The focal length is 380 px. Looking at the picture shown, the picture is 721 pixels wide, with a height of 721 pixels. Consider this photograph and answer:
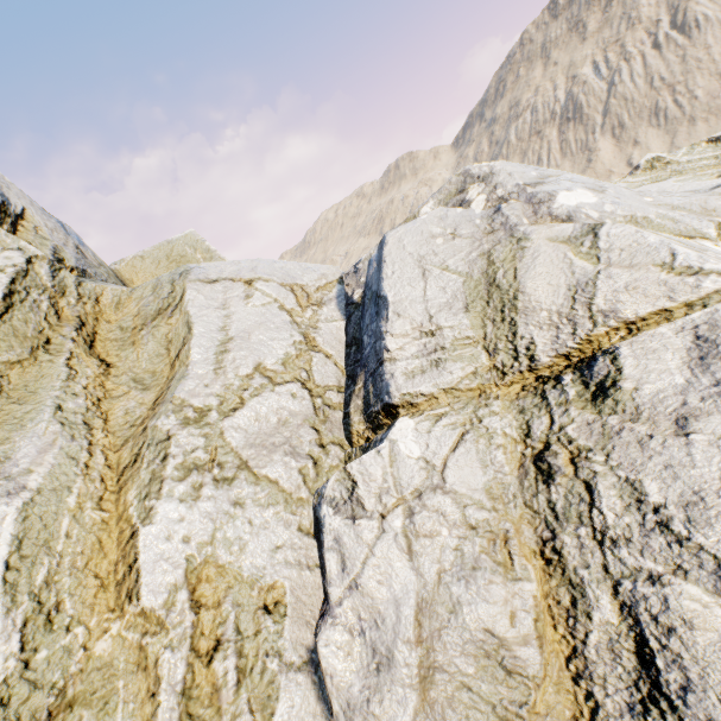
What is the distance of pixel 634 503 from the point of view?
3212 mm

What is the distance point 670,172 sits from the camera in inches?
650

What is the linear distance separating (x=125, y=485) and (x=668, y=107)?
2495 inches

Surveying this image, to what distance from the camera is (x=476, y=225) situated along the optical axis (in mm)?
5648

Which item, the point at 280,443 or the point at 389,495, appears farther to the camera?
the point at 280,443

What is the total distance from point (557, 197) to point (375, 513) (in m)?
4.80

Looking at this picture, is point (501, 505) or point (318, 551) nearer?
point (501, 505)

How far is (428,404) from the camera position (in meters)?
4.73

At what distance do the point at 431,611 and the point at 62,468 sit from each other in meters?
4.29

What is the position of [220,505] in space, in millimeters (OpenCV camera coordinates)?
(-1684, 1736, 4580)

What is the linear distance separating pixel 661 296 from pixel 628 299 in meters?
0.26

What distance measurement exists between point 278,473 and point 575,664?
11.9ft

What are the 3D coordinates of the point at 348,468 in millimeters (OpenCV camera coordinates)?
(-140, 1271, 4507)

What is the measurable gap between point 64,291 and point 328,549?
592 cm

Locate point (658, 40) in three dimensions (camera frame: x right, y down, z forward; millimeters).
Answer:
(37969, -40741, 48094)

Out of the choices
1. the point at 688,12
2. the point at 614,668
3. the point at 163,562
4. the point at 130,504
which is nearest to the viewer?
the point at 614,668

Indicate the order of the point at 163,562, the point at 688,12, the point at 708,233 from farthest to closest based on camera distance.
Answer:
the point at 688,12, the point at 708,233, the point at 163,562

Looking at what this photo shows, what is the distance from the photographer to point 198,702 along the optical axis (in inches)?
133

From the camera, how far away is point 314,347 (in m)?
6.81

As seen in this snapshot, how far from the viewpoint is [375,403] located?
5214 millimetres

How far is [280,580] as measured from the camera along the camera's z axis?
428 centimetres

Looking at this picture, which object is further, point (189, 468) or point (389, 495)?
point (189, 468)

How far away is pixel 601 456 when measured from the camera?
351cm
